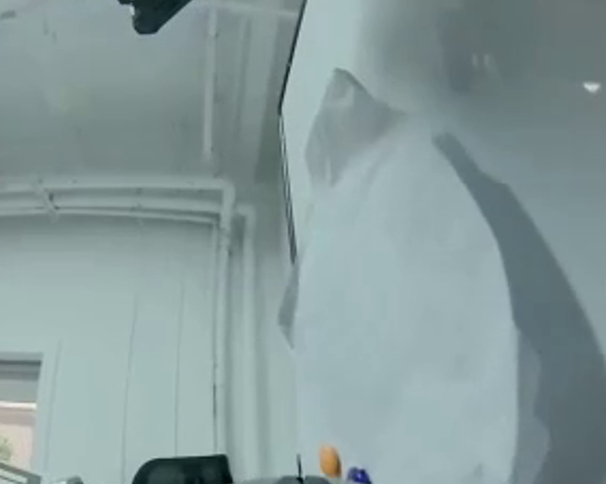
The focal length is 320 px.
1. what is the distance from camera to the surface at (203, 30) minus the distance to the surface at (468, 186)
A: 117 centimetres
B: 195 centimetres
B
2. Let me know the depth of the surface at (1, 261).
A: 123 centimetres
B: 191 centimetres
B
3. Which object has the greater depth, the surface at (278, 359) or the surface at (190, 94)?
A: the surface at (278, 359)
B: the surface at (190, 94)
B
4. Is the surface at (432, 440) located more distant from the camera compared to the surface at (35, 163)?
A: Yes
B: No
B
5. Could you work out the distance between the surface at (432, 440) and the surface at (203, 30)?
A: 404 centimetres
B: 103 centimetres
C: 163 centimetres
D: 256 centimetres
D
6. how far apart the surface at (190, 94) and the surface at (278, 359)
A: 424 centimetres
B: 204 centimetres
B
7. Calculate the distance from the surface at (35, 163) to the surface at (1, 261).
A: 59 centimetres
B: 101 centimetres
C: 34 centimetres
B
